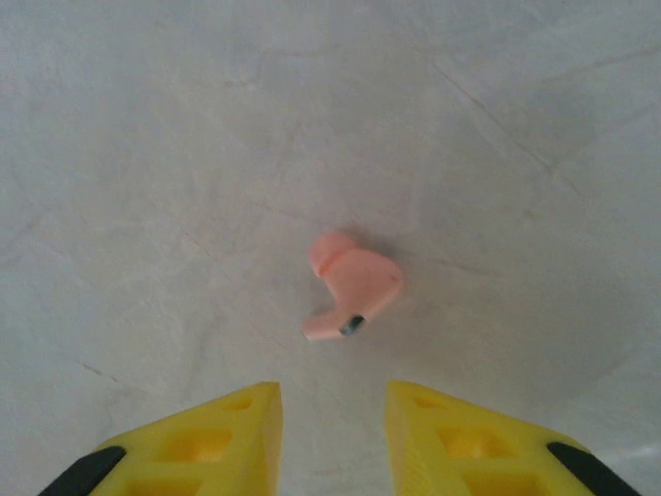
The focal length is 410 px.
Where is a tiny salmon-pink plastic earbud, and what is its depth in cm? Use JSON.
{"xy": [364, 281], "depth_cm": 9.1}
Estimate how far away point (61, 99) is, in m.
0.128
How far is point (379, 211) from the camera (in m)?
0.096
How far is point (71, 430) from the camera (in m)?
0.168
